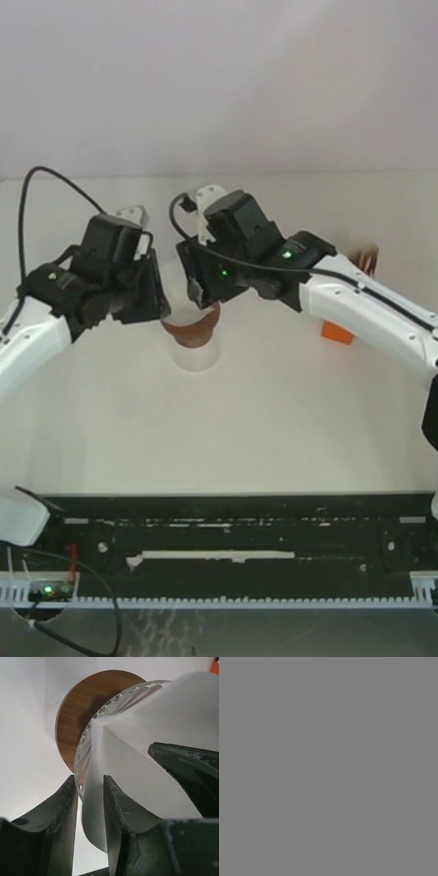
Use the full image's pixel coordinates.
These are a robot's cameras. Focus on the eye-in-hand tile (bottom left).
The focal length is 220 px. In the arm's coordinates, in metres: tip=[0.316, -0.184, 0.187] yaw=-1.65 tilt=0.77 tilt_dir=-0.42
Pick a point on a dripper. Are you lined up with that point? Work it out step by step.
Dripper: pixel (86, 707)
Where the gripper would land if lowered straight down: (54, 746)
Offset right in the picture ≈ 0.008 m
Offset up in the picture ≈ 0.050 m
Picture right, in the arm's axes = (cos(yaw), sin(yaw)) = (cos(-1.65), sin(-1.65)) = (-0.079, -0.997)
Picture up, in the arm's axes = (-sin(yaw), cos(yaw)) = (0.997, -0.079)
Move = offset right × picture right + offset up × picture up = 0.008 × (-0.079, -0.997) + 0.050 × (0.997, -0.079) = (0.049, -0.012) m
Goal = tip + move = (0.316, -0.184) + (0.049, -0.012) = (0.365, -0.196) m
Distance to move = √(0.049² + (-0.012)²) = 0.050 m
Lined up (within 0.02 m)? 0.050 ≥ 0.02, so no
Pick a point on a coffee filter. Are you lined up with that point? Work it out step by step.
Coffee filter: pixel (181, 717)
Where the gripper would land if lowered straight down: (54, 746)
Offset right in the picture ≈ 0.046 m
Offset up in the picture ≈ 0.041 m
Picture right, in the arm's axes = (cos(yaw), sin(yaw)) = (cos(-1.65), sin(-1.65)) = (-0.079, -0.997)
Picture up, in the arm's axes = (-sin(yaw), cos(yaw)) = (0.997, -0.079)
Move = offset right × picture right + offset up × picture up = 0.046 × (-0.079, -0.997) + 0.041 × (0.997, -0.079) = (0.037, -0.049) m
Goal = tip + move = (0.316, -0.184) + (0.037, -0.049) = (0.353, -0.233) m
Distance to move = √(0.037² + (-0.049)²) = 0.061 m
Lined up (within 0.02 m)? 0.061 ≥ 0.02, so no
